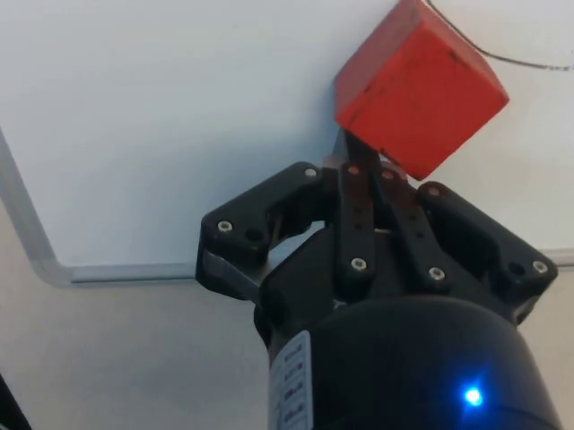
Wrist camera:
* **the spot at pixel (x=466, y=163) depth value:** 29.0 cm
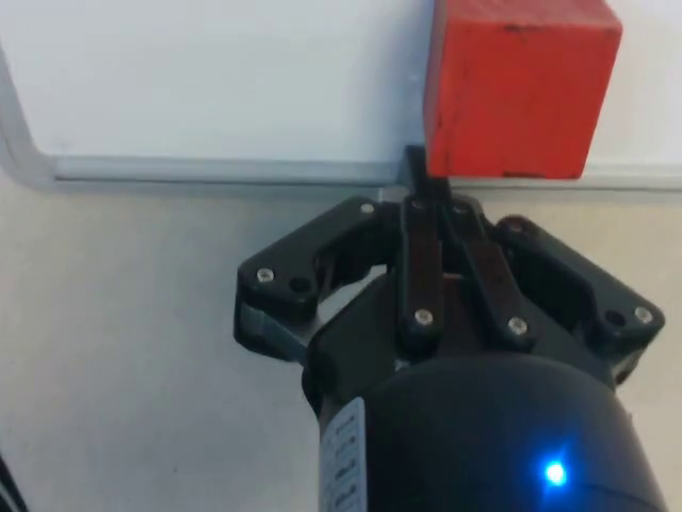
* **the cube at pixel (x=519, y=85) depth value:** 18.9 cm
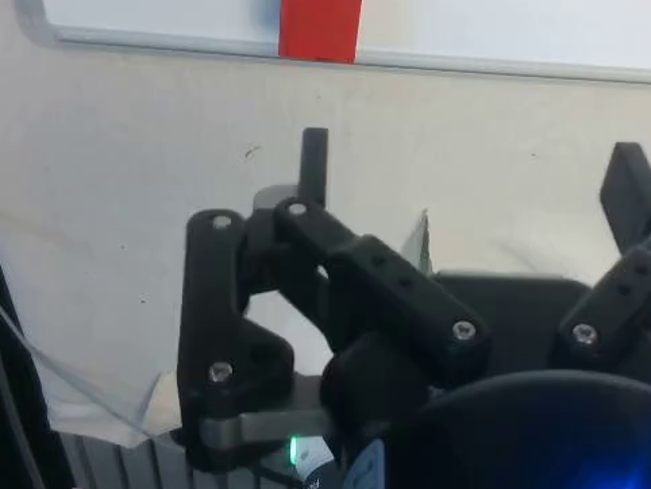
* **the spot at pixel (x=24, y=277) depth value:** 76.3 cm
